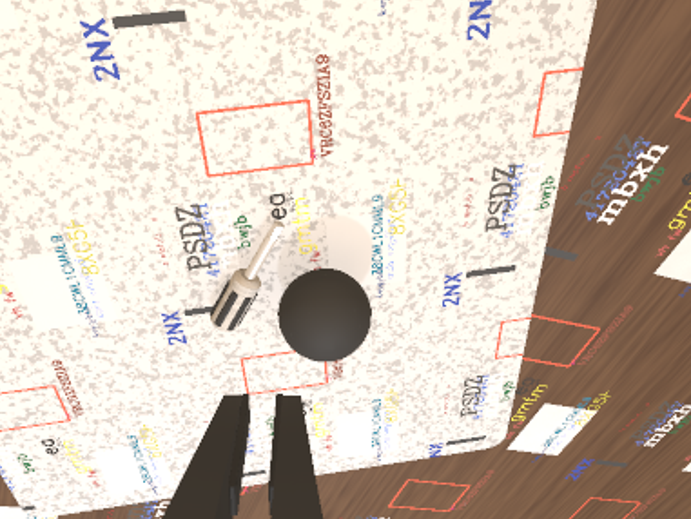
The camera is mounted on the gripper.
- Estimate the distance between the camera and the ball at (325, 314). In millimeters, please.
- Measured from the camera, the ball at (325, 314) is 403 mm away.
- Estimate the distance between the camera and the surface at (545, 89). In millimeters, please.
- Measured from the camera, the surface at (545, 89) is 395 mm away.
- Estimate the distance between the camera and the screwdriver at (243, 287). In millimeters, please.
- Measured from the camera, the screwdriver at (243, 287) is 420 mm away.
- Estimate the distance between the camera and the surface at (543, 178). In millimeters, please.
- Measured from the camera, the surface at (543, 178) is 432 mm away.
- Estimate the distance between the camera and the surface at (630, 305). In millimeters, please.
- Measured from the camera, the surface at (630, 305) is 520 mm away.
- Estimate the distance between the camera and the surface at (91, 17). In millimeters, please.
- Measured from the camera, the surface at (91, 17) is 329 mm away.
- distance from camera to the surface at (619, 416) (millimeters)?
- From where the picture was taken, the surface at (619, 416) is about 608 mm away.
